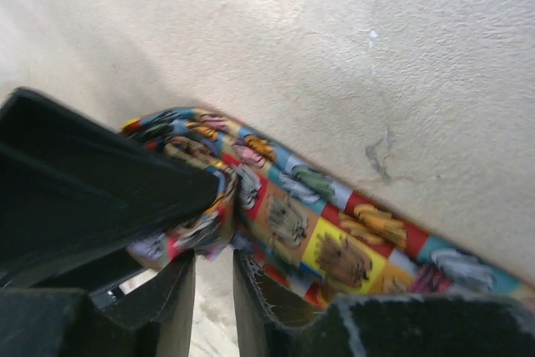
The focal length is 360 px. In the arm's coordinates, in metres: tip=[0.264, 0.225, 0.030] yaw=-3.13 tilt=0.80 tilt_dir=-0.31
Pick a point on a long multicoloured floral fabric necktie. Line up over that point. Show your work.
Long multicoloured floral fabric necktie: at (328, 243)
Going straight down, the gripper lands at: (223, 241)
Offset right in the image ~ 0.042 m
Offset up in the image ~ 0.022 m
Image right, in the arm's axes = (cos(yaw), sin(yaw)) = (cos(-3.13), sin(-3.13)) = (-1.000, -0.012)
Image up, in the arm's axes = (-sin(yaw), cos(yaw)) = (0.012, -1.000)
Move = offset right * image right + offset up * image up = 0.042 * (-1.000, -0.012) + 0.022 * (0.012, -1.000) = (-0.042, -0.023) m
Target = tip + move = (0.264, 0.225) + (-0.042, -0.023) = (0.222, 0.202) m
Distance to move = sqrt((-0.042)**2 + (-0.023)**2) = 0.048 m
Lined up already (within 0.02 m)? 0.048 >= 0.02, so no
